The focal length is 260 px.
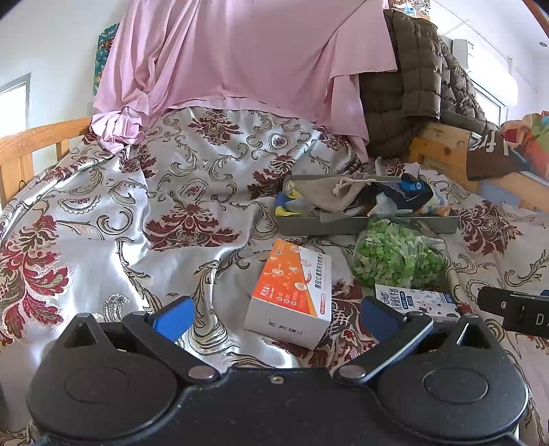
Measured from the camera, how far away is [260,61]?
0.903 meters

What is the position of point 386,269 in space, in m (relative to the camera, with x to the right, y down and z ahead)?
(0.142, 0.043, 0.312)

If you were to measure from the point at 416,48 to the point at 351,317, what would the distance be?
90.7cm

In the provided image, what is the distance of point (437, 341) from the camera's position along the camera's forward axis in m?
0.076

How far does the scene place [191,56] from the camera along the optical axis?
831 mm

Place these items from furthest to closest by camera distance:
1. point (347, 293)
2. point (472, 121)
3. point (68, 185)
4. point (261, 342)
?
point (472, 121)
point (68, 185)
point (347, 293)
point (261, 342)

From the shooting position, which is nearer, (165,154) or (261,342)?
(261,342)

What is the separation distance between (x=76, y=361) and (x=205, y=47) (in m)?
1.158

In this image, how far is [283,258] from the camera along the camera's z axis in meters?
0.293

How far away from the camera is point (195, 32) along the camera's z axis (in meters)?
0.795

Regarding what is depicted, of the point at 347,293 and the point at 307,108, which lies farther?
the point at 307,108

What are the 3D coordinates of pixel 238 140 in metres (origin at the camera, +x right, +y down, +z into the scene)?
(-0.107, -0.265, 0.672)

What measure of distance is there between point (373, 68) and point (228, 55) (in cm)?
58.0

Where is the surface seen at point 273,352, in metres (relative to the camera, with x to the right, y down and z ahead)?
(-0.003, 0.103, 0.212)

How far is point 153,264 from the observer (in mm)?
278

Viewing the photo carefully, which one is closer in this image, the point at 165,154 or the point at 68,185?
the point at 68,185

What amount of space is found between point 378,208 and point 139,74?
109.3 cm

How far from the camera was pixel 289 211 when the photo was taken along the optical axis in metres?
0.469

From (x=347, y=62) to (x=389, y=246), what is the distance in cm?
79.1

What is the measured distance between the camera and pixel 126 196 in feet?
1.207

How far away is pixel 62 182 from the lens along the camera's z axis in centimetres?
33.0

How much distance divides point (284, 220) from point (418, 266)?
231 millimetres

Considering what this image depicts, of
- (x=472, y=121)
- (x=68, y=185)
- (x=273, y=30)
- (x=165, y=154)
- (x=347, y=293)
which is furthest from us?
(x=273, y=30)
